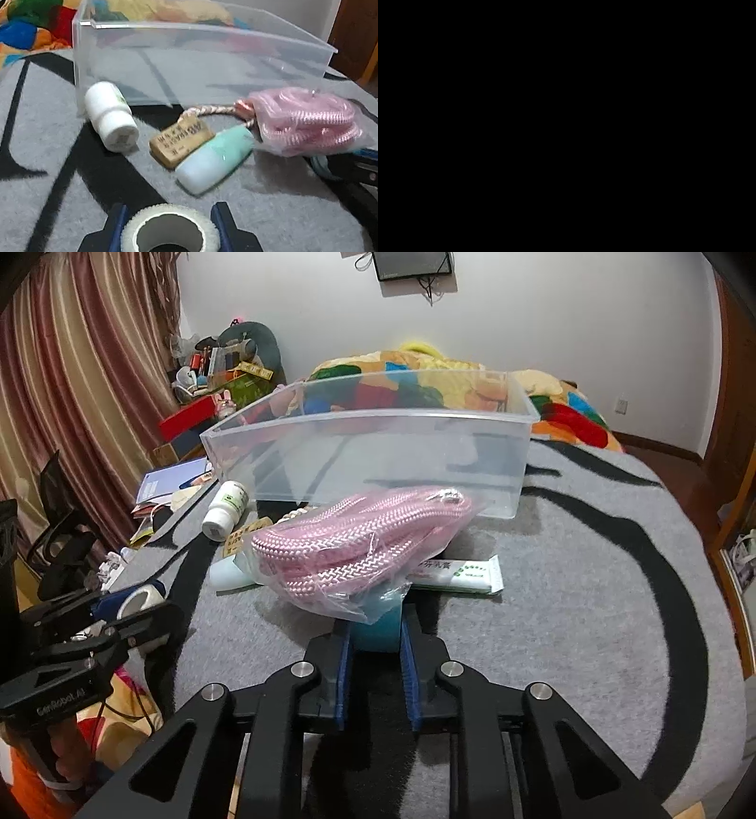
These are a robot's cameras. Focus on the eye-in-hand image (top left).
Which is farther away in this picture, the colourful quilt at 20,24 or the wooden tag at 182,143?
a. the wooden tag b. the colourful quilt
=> b.
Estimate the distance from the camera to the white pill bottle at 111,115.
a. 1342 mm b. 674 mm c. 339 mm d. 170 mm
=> d.
